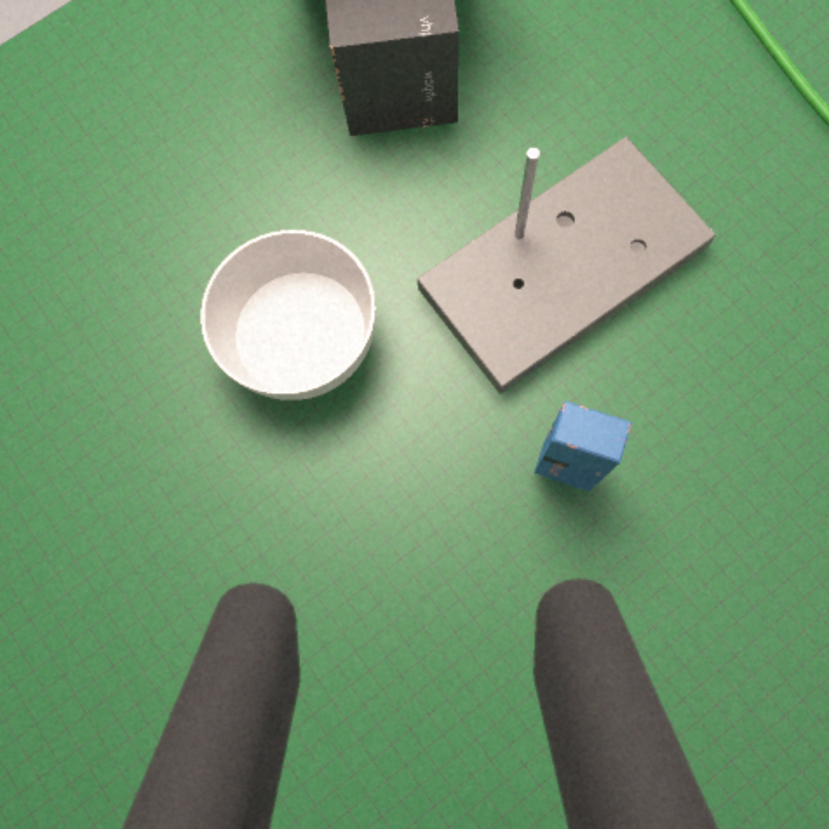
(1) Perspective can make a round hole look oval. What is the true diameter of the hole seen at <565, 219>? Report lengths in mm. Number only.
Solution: 9
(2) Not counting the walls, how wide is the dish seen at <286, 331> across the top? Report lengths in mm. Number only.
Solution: 73
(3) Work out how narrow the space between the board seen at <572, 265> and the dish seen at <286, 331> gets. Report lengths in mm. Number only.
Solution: 24
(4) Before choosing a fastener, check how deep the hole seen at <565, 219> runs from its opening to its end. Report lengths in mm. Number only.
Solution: 5
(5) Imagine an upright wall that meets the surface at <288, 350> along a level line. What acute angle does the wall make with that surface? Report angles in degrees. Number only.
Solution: 90
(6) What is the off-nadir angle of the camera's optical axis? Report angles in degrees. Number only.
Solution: 15
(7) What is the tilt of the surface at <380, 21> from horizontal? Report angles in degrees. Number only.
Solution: 0
